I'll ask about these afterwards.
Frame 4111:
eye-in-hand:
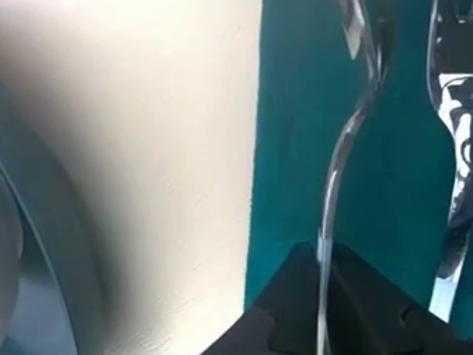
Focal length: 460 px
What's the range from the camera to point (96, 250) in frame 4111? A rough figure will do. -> 18 centimetres.
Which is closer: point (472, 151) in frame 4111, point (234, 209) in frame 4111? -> Point (472, 151) in frame 4111.
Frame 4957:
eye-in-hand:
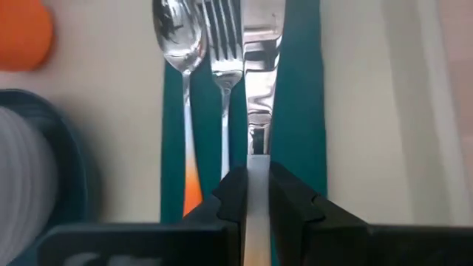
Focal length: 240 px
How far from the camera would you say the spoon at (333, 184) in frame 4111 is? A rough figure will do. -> 11 centimetres.
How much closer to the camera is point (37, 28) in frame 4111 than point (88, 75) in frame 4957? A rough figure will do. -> 7 centimetres.
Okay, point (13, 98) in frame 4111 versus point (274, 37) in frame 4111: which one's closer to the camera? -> Point (274, 37) in frame 4111.
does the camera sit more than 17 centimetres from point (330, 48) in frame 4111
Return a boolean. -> False
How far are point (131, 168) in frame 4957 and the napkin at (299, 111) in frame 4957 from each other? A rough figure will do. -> 15 centimetres.
